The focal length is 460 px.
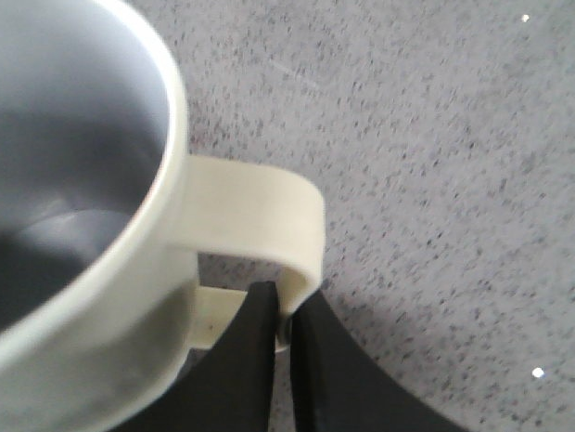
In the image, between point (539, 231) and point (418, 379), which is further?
point (539, 231)

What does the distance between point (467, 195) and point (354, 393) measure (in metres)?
0.170

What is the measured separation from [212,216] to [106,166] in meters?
0.074

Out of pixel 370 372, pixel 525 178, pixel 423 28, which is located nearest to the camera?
pixel 370 372

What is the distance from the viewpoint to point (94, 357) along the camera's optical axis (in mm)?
85

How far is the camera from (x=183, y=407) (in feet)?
0.212

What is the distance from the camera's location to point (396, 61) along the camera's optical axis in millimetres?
246

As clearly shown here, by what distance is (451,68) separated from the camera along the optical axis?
0.826 ft

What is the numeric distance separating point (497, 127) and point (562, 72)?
0.235 feet

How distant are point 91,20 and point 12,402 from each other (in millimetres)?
71

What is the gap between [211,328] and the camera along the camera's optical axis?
0.143m

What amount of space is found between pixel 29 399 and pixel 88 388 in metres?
0.015

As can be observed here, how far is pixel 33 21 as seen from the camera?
0.095 meters

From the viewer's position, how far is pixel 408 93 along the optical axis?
0.237 meters

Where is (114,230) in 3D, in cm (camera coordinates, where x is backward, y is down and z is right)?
(-16.3, 0.5, -6.2)

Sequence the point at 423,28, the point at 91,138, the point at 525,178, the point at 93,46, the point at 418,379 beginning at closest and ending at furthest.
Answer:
the point at 93,46
the point at 91,138
the point at 418,379
the point at 525,178
the point at 423,28

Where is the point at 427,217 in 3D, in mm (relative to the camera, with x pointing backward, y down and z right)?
(-204, 1, 62)

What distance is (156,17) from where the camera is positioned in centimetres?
22.7

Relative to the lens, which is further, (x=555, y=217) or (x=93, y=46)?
(x=555, y=217)

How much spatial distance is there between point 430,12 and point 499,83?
59mm

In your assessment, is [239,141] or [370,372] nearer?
[370,372]

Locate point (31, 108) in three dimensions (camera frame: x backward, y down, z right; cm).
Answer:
(-12.0, -2.8, -6.8)

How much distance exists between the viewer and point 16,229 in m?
0.154
